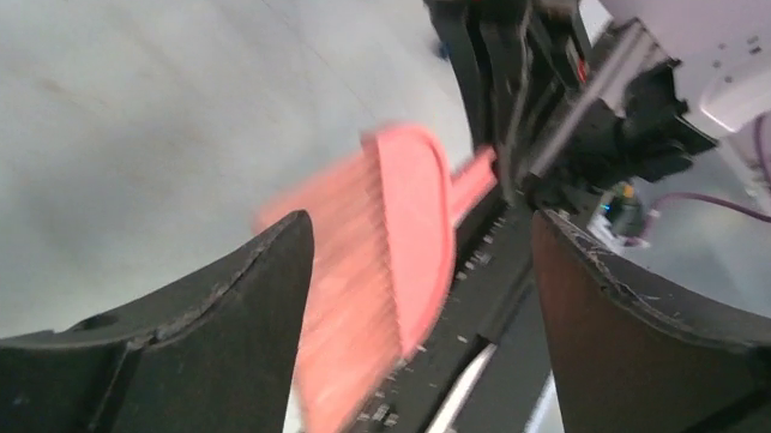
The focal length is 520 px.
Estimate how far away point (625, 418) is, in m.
0.076
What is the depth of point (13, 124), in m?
0.304
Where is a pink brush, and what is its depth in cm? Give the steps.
Pixel: (386, 204)
Endpoints: (296, 386), (408, 125)
Apparent size = sqrt((408 - 296)^2 + (386 - 125)^2) = 284 px
Physical size: about 11.2 cm
Depth = focal length * physical size / apparent size = 520 * 11.2 / 284 = 20.5 cm
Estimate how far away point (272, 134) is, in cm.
38.9
